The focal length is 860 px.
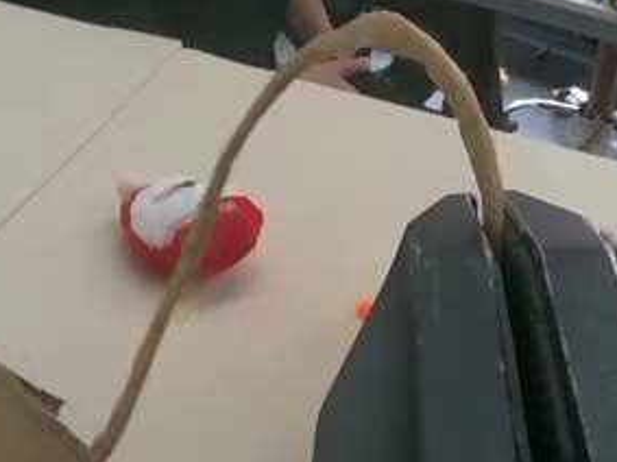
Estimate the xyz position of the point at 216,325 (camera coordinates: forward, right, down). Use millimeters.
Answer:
(422, -43, 44)

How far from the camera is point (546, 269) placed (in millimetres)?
74

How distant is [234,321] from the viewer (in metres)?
0.427

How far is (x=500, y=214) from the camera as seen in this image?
87mm

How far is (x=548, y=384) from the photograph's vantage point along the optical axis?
6.5 centimetres

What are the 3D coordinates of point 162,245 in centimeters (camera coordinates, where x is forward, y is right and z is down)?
(43.7, -7.1, 0.6)

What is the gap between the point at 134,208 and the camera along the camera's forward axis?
45.0 centimetres

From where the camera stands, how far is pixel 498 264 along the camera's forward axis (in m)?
0.077

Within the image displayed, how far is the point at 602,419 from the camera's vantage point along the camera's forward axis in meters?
0.061

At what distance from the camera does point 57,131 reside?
560mm

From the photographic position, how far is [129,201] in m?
0.462
